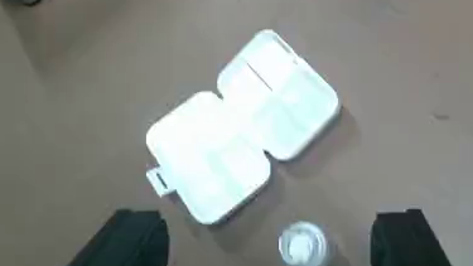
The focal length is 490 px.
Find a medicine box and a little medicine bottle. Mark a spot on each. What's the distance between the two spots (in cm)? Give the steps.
Medicine box: pixel (241, 125), depth ≈ 42.9 cm
Little medicine bottle: pixel (302, 246), depth ≈ 33.7 cm
Gap in the image plane ≈ 9.0 cm
Depth gap = 42.9 − 33.7 = 9.2 cm
Distance = √(gap in the image plane² + depth gap²) = √(9.0² + 9.2²) = 12.9 cm
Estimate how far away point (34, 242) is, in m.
0.452
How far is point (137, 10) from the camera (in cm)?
53.9
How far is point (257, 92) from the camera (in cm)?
43.8
